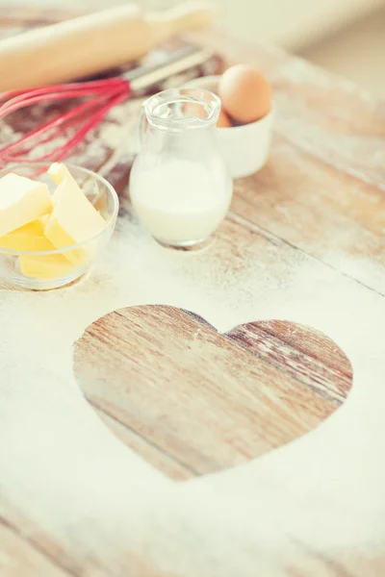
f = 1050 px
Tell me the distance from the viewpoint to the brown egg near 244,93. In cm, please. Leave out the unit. 89.0
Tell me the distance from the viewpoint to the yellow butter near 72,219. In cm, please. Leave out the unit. 78.2
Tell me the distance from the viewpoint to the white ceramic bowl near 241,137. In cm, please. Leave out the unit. 90.5
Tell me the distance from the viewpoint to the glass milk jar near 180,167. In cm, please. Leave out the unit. 83.1
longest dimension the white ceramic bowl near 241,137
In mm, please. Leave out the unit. 95
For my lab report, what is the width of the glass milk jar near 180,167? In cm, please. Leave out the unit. 7.5
